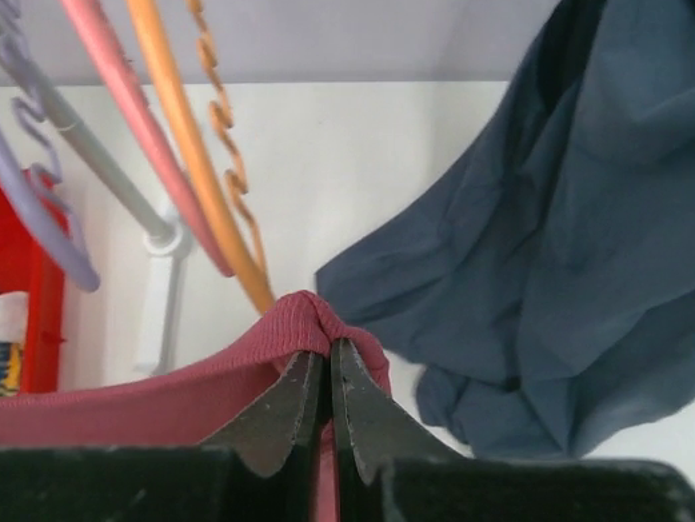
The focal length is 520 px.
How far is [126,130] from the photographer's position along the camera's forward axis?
2.555 feet

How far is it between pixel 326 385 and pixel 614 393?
38.0cm

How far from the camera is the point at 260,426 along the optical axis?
0.083 meters

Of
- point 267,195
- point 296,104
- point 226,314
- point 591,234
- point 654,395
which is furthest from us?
point 296,104

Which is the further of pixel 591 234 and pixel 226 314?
pixel 226 314

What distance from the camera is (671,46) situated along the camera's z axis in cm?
29.2

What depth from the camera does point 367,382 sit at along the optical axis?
0.105 meters

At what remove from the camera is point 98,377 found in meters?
0.627

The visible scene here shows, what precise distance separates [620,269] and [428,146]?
386 millimetres

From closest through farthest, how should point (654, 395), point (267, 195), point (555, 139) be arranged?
1. point (654, 395)
2. point (555, 139)
3. point (267, 195)

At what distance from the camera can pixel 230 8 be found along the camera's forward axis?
2.237 feet

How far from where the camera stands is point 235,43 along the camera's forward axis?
0.734 metres

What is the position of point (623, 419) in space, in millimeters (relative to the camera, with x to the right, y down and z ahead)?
(231, 133, 433)

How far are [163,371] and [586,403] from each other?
0.459 m

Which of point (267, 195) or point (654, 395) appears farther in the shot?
point (267, 195)

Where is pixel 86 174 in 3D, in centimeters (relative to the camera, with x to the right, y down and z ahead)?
(-38.0, -12.6, 75.3)

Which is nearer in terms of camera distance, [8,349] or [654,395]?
[654,395]

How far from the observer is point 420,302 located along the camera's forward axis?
57.9cm

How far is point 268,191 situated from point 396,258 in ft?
0.715

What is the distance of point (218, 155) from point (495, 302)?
0.432 metres

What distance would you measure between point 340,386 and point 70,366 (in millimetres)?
642

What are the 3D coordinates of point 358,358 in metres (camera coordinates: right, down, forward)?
(0.002, 0.023, 0.122)

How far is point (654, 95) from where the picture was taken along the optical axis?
11.56 inches
